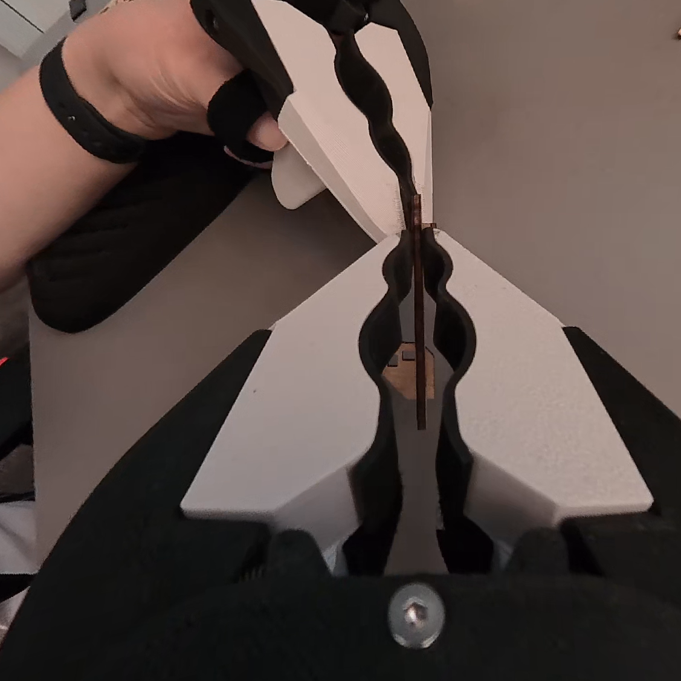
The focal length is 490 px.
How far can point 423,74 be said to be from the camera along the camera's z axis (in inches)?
7.22

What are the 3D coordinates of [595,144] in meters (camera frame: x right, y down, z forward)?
(0.104, -0.080, 0.174)

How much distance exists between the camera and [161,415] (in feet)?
0.856

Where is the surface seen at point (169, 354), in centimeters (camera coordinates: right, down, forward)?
(-8.3, 0.4, 27.2)

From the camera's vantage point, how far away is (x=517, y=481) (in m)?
0.067

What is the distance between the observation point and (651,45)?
171 mm

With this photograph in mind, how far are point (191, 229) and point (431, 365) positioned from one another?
180 millimetres

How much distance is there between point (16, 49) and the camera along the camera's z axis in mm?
2261

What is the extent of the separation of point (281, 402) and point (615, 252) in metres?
0.137

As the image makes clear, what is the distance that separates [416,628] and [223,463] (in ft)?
0.113

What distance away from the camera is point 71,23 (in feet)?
1.746

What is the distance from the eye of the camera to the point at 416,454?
0.592 feet

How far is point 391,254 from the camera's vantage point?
117mm

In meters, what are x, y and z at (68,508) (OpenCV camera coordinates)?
(-0.124, 0.076, 0.273)

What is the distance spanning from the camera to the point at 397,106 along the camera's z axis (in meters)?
0.170
